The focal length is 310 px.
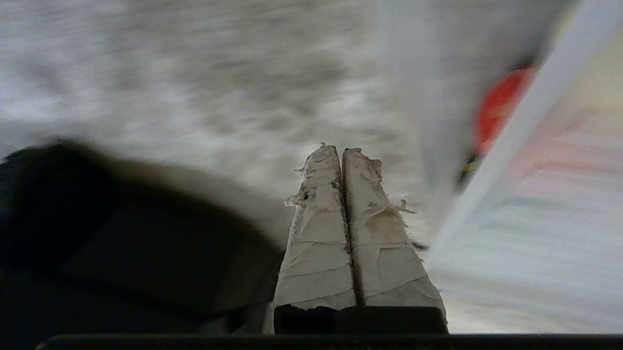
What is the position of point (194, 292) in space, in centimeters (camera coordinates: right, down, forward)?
(-15.0, 14.6, 39.5)

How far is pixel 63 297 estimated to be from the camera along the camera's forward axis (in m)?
0.32

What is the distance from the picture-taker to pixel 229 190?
0.44 meters

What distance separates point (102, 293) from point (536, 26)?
45.1 cm

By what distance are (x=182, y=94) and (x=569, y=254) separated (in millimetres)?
482

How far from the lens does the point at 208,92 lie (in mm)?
278

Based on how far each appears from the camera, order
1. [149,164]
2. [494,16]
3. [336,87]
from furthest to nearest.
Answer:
[149,164] > [336,87] > [494,16]

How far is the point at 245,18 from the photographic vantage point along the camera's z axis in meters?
0.21

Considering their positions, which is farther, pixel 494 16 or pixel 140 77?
pixel 140 77

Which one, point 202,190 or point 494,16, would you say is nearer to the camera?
point 494,16

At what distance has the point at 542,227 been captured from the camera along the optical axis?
34.5 centimetres

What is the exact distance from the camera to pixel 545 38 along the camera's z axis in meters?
0.18

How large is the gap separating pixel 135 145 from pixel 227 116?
16.4cm

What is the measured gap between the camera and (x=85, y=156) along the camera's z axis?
433 mm

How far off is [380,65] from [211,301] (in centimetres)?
34.5

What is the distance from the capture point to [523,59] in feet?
0.64

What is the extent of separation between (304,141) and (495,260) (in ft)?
1.13

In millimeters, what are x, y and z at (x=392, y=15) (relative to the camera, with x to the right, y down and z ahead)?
(48, -99, 189)

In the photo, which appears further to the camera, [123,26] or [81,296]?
[81,296]

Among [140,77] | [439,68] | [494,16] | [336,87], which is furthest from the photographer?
[140,77]

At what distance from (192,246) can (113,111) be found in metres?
0.20

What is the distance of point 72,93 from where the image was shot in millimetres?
320

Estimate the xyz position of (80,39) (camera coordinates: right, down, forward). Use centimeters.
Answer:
(-19.3, -11.5, 25.6)
